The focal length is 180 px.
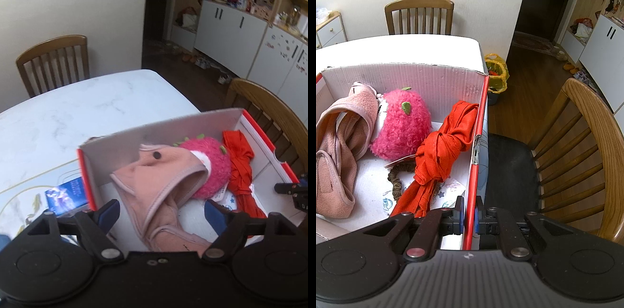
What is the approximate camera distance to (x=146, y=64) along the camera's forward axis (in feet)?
6.13

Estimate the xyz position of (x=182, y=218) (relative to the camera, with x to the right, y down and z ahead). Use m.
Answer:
(0.044, 0.099, 0.259)

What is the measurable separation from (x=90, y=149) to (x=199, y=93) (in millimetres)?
1585

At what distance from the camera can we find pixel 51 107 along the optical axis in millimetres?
390

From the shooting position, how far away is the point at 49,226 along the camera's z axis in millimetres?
75

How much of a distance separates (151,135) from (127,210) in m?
0.11

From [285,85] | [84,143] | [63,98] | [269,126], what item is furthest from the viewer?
[285,85]

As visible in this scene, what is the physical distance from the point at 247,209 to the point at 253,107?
18.20 inches

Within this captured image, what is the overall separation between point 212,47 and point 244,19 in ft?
1.84

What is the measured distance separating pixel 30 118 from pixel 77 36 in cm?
64.1

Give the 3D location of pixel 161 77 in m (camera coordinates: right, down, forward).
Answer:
(0.018, -0.226, 0.490)

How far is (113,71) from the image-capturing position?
112.5 cm

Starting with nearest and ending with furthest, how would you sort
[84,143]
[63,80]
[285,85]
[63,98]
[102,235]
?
[102,235], [84,143], [63,98], [63,80], [285,85]

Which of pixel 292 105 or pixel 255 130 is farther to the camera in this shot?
pixel 292 105

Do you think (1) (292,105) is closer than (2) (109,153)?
No

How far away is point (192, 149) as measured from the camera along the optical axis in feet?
0.79

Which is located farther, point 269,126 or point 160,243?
point 269,126

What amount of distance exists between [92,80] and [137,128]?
350mm

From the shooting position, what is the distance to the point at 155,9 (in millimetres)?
1813

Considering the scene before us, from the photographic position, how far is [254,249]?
0.05m

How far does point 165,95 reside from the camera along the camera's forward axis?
1.436 ft

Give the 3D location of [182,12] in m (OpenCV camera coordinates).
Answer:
(0.351, -1.926, 1.816)

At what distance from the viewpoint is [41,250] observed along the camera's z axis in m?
0.05
